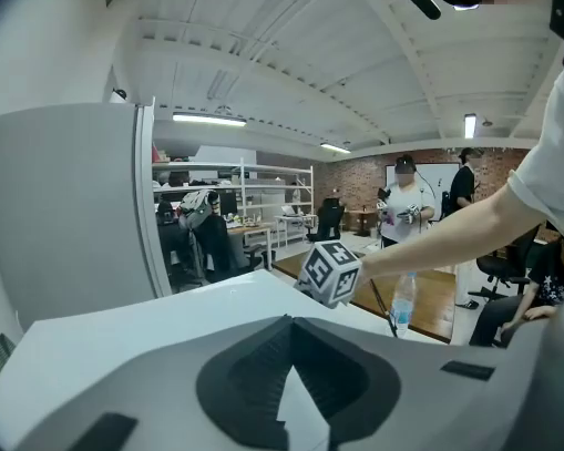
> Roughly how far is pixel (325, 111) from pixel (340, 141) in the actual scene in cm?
I get 222 centimetres.
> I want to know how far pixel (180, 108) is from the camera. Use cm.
308 centimetres or so.
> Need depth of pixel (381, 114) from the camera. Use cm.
I'd say 342 centimetres.
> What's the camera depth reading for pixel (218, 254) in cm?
That's 181 centimetres.
